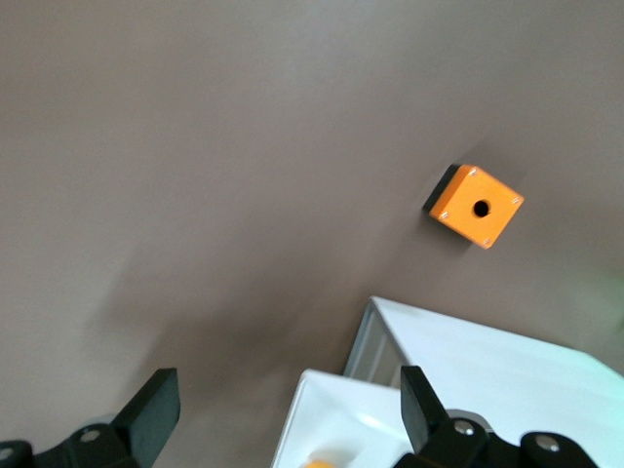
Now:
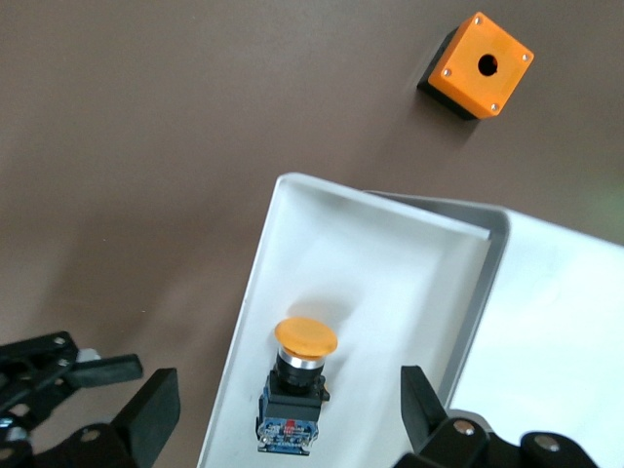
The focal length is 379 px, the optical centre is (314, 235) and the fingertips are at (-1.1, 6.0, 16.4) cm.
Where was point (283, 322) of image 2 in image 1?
[305, 465]
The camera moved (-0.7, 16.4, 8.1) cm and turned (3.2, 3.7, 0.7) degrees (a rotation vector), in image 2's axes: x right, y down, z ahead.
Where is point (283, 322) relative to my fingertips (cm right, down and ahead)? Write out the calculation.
Match in image 1: (305, 465)
Lens distortion: small
Corrected for the turn = (305, 465) rotated by (-3.2, -3.7, -0.7) degrees = (283, 496)
Parallax in y = 496 - 322 = 174 px
Pixels from centre = 496 - 235 = 261 px
Depth = (focal length · move down - pixels from centre · move ahead) / parallax = (379 · 16.4 - 261 · 8.1) / 174 = (6215.6 - 2114.1) / 174 = 4101.5 / 174 = 23.6 cm
Right of the camera = (x - centre x) · depth / focal length = (283 - 314) · 23.6 / 379 = -1.9 cm
Down from the camera = (y - centre y) · depth / focal length = (322 - 235) · 23.6 / 379 = 5.4 cm
From the fingertips = (right, down, depth) - fingertips = (-1.9, 5.4, 23.6) - (-1.1, 6.0, 16.4) = (-0.8, -0.6, 7.2) cm
Between the fingers? no
